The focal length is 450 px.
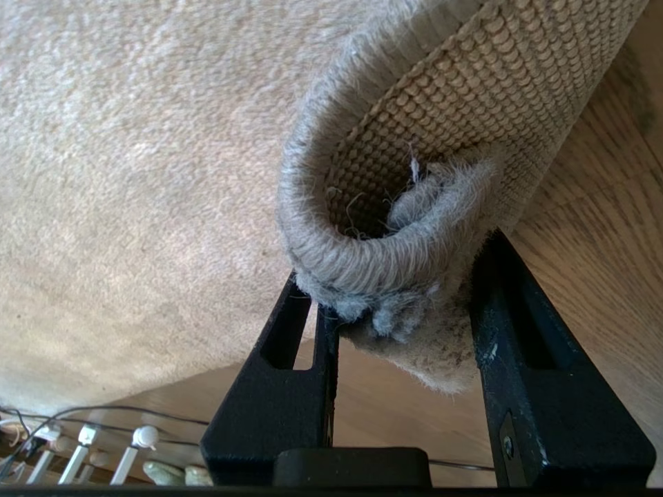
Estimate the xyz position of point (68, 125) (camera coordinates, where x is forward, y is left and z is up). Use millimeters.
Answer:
(268, 151, 71)

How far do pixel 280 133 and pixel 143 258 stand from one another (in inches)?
7.89

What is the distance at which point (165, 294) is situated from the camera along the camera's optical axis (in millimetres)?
421

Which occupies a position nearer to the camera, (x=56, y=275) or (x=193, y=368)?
(x=56, y=275)

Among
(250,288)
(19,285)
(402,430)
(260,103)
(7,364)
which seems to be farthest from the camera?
(7,364)

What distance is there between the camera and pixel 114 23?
209 mm

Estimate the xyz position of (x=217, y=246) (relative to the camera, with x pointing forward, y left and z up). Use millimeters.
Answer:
(337, 83, 1)

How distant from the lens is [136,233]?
1.141 ft

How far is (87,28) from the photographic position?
21.6cm

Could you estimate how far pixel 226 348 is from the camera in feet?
1.632

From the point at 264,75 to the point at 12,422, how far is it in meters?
1.492

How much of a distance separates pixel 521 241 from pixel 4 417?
58.72 inches

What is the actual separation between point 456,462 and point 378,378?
316 mm

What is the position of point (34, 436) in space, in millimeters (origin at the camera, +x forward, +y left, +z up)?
(1378, 883, -562)

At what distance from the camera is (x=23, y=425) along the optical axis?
1.308m

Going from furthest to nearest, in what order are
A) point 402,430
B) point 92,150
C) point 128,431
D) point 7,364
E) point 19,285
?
1. point 128,431
2. point 7,364
3. point 402,430
4. point 19,285
5. point 92,150

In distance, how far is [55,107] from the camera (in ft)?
0.849

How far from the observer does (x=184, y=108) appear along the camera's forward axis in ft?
0.785

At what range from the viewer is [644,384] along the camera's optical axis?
0.390 meters

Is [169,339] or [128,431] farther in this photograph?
[128,431]

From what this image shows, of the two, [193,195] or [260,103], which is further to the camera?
[193,195]

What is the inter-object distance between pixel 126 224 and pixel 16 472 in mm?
1483

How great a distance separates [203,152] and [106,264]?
19.6cm
